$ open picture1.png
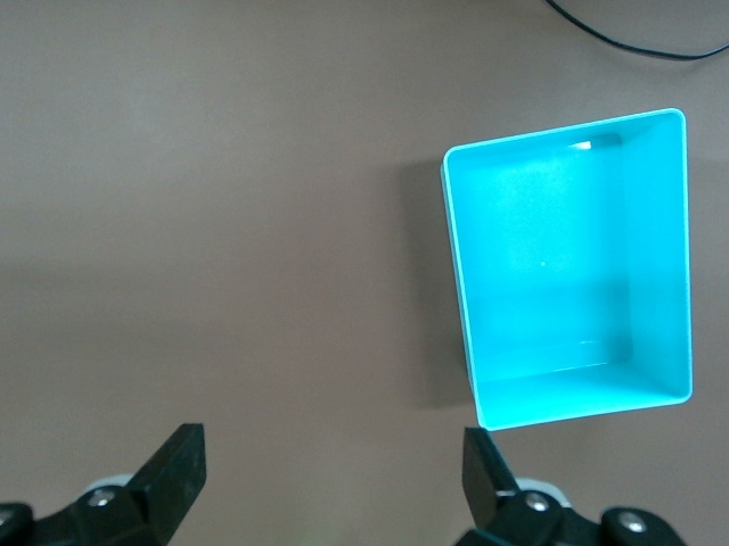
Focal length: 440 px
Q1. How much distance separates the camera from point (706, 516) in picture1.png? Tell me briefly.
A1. Close to 63.6 cm.

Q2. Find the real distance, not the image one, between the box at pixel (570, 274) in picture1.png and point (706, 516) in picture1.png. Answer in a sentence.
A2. The distance is about 42.6 cm.

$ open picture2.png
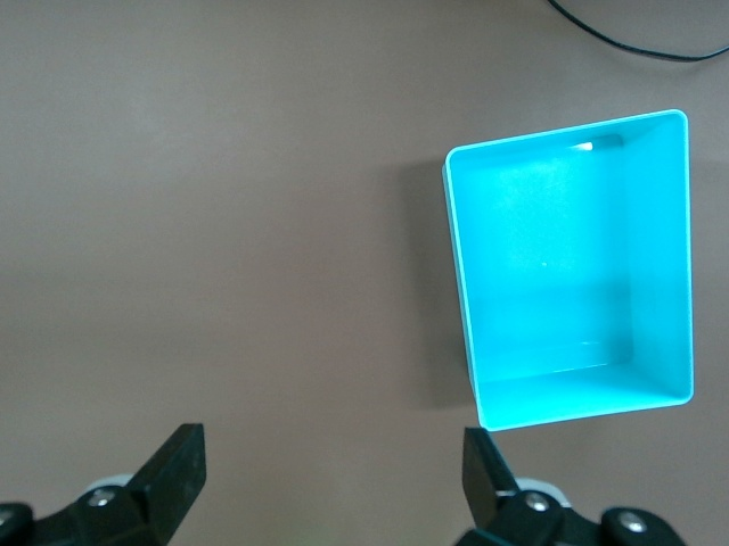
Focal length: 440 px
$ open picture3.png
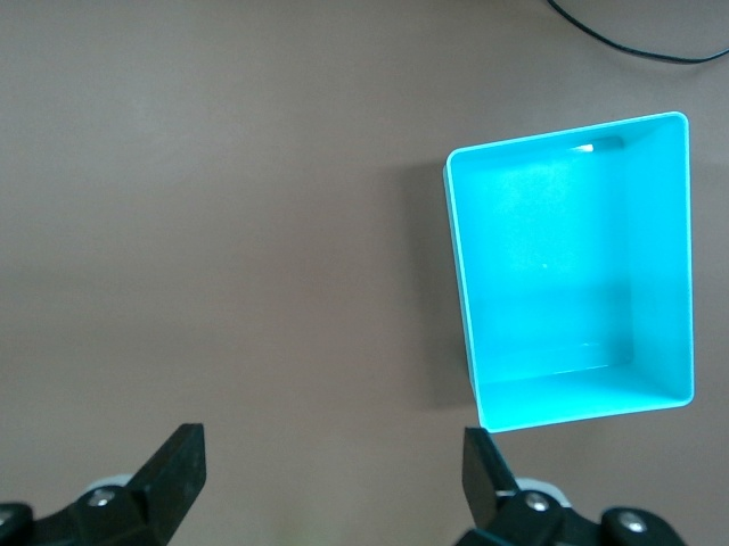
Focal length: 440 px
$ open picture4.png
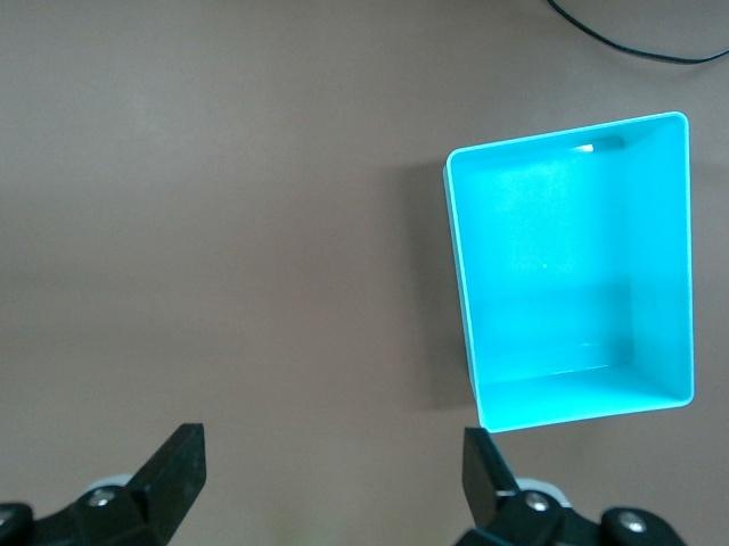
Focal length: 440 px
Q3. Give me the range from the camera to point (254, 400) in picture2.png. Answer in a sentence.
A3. That's 61.3 cm.

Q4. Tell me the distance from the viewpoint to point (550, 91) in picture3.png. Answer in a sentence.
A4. The camera is 52.3 cm from point (550, 91) in picture3.png.

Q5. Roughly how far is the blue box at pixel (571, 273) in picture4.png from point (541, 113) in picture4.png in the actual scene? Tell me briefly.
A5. Close to 20.4 cm.

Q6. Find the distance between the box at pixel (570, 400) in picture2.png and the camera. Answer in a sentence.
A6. It's roughly 52.4 cm from the lens.

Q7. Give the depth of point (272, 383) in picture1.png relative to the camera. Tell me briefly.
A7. Maybe 60.7 cm.

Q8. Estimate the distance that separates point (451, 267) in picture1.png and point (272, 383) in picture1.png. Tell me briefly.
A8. Looks like 29.0 cm.

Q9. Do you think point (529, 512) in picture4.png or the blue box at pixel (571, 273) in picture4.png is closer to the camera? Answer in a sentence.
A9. Point (529, 512) in picture4.png is the nearer one.

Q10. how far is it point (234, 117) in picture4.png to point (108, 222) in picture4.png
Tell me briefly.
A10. Just about 21.4 cm.

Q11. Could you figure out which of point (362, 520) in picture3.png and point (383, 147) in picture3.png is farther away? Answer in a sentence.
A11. That's point (362, 520) in picture3.png.

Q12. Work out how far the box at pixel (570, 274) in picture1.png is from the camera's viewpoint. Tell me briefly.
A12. Close to 56.7 cm.

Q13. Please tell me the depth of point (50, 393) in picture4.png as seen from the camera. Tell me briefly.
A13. 61.6 cm from the camera.

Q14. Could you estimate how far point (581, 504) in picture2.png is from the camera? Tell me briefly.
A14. 63.6 cm or so.

